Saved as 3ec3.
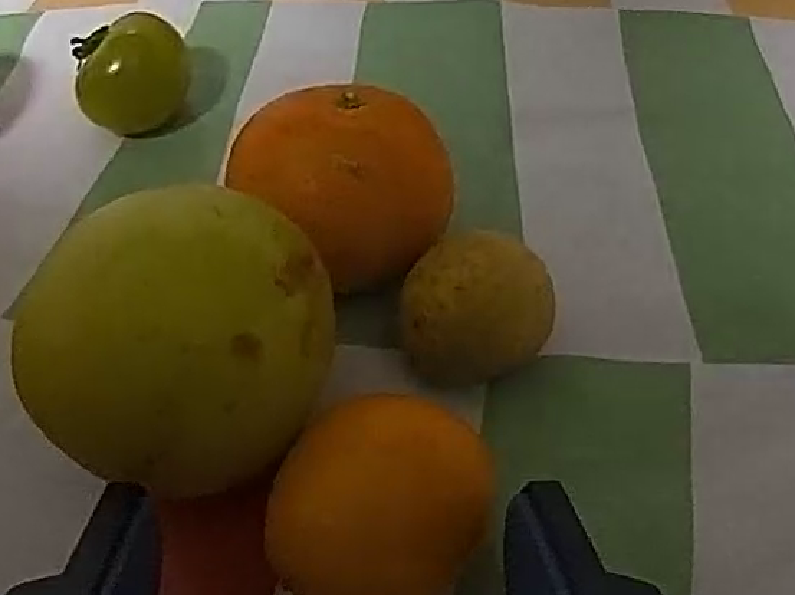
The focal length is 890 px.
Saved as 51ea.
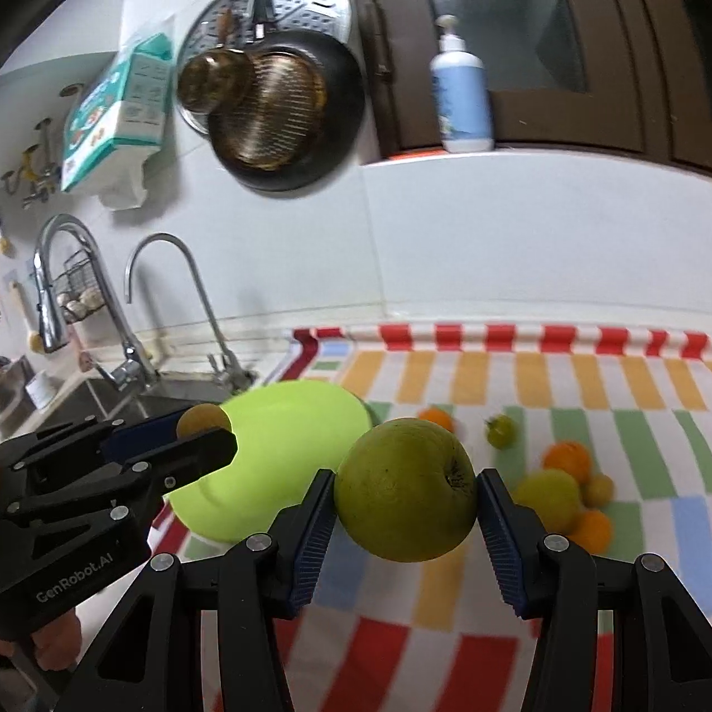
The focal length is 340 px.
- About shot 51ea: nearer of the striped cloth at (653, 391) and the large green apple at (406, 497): the large green apple
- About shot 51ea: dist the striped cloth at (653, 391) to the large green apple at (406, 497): 14.4 in
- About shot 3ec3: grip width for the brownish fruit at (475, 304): 1.1 in
